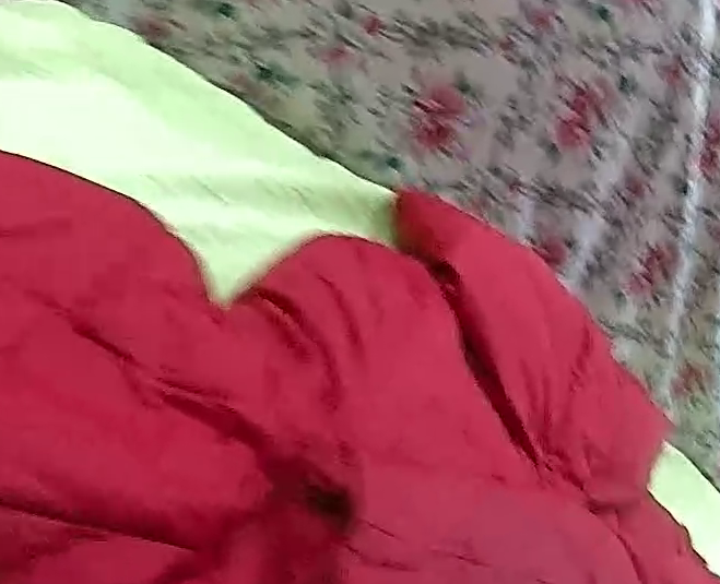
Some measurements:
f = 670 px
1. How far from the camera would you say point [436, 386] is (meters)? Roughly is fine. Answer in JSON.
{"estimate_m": 0.29}
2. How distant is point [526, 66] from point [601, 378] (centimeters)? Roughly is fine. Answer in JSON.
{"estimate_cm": 20}
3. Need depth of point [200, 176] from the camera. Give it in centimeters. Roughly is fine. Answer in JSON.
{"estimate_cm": 33}
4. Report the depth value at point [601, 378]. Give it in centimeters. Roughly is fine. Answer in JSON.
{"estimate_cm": 42}
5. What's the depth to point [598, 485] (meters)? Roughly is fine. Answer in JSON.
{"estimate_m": 0.40}
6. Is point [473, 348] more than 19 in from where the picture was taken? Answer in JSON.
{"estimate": false}
